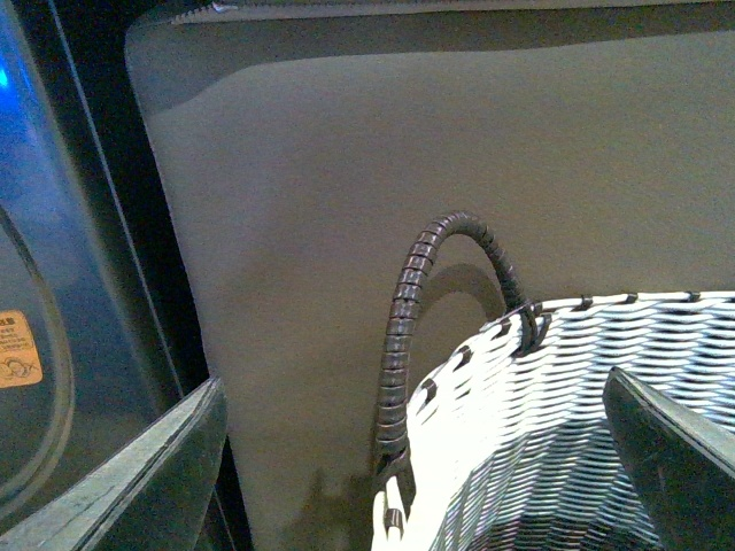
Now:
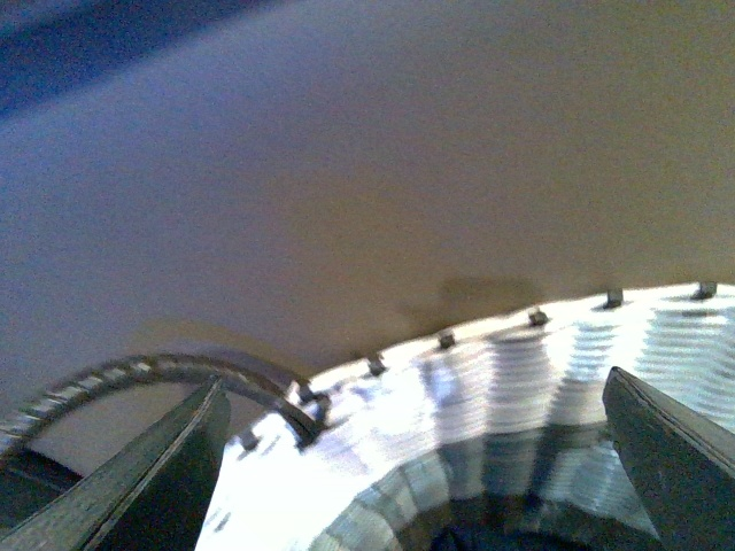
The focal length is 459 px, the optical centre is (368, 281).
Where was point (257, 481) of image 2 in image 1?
[489, 368]
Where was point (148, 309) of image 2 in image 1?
[447, 207]
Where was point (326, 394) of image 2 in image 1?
[551, 311]
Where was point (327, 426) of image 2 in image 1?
[540, 341]
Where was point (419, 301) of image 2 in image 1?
[623, 260]
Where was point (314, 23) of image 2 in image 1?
[678, 40]
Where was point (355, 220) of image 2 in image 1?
[624, 177]
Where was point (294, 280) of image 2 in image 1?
[559, 213]
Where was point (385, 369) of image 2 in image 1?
[590, 305]
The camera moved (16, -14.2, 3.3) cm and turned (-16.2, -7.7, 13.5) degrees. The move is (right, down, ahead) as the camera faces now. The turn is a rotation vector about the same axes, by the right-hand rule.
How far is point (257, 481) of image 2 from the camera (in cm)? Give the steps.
Same point in image 1: (489, 368)
Lens distortion: small
Without the rotation = (489, 368) rotated by (16.2, 7.7, -13.5) degrees = (559, 200)
Shift in x = 559 - 257 = 302 px
Pixels from centre = 559 - 368 = 191 px
Depth = (focal length * move right - pixels from centre * move ahead) / shift = (459 * 16 - 191 * 3.3) / 302 = (7344 - 630.3) / 302 = 6713.7 / 302 = 22.2 cm
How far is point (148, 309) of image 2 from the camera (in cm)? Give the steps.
Same point in image 1: (447, 207)
Lens distortion: small
Without the rotation = (447, 207) rotated by (16.2, 7.7, -13.5) degrees = (485, 32)
Shift in x = 485 - 148 = 337 px
Pixels from centre = 485 - 368 = 117 px
Depth = (focal length * move right - pixels from centre * move ahead) / shift = (459 * 16 - 117 * 3.3) / 337 = (7344 - 386.1) / 337 = 6957.9 / 337 = 20.6 cm
